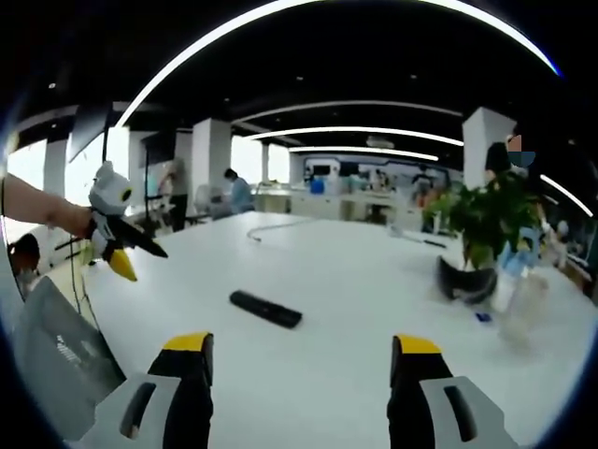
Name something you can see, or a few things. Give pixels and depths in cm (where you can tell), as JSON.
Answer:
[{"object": "plant", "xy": [482, 215]}, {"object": "remote", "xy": [265, 309], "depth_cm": 33.3}, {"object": "clear bottle", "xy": [509, 271]}]

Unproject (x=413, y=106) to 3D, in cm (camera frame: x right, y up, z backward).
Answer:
(175.2, 207.6, -214.7)

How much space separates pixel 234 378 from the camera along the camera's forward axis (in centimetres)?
20.0

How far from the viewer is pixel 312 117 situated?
351.1 cm

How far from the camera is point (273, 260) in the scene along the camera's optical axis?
57.0 cm

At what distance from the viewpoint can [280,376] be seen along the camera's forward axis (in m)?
0.211

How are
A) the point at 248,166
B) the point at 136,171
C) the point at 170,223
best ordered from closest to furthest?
the point at 170,223, the point at 136,171, the point at 248,166

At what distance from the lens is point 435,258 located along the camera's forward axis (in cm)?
59.3

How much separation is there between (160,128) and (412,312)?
414.0cm

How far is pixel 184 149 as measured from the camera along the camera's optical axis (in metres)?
3.198

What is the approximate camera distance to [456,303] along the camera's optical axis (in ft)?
1.098

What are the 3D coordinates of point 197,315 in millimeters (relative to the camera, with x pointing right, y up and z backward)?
(-187, -137, -312)

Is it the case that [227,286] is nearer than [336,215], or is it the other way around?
[227,286]

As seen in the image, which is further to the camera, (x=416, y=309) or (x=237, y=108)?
(x=237, y=108)

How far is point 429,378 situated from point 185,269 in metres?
0.562

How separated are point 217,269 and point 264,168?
452.6cm

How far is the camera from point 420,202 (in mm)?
2241

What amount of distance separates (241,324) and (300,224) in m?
0.730
